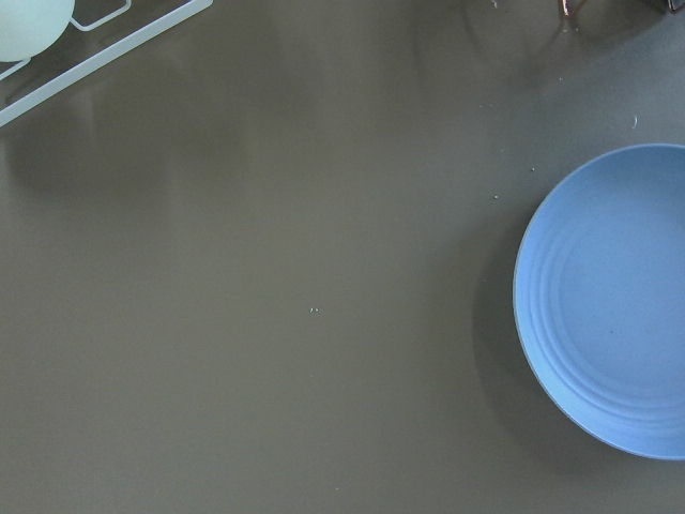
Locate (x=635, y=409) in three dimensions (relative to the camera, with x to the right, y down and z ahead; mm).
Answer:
(212, 109, 361)

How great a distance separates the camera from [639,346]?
37.2 centimetres

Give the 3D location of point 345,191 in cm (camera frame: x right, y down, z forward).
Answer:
(0.2, -5.2, 37.6)

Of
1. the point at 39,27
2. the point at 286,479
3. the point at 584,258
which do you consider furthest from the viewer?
the point at 584,258

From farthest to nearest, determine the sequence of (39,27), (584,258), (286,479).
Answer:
(584,258) > (286,479) > (39,27)

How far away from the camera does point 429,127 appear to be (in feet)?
1.258

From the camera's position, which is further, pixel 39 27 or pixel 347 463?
pixel 347 463

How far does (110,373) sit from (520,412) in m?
0.299

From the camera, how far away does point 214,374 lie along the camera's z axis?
0.359m

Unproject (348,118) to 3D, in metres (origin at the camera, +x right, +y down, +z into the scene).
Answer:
(0.004, -0.108, 0.381)

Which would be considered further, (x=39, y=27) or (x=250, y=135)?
(x=250, y=135)

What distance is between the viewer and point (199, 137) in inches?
14.74

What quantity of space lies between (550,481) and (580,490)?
2.4 centimetres

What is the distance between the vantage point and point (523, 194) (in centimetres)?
38.3

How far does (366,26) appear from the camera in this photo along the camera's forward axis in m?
0.388

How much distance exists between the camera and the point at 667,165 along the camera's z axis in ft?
1.225

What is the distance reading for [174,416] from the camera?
355 millimetres

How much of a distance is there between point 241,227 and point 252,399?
0.413 ft

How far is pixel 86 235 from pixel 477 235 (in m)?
0.291

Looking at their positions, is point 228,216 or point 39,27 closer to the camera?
point 39,27

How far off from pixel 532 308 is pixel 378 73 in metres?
0.213

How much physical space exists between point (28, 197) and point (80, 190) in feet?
0.125

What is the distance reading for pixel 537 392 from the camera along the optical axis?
0.370m
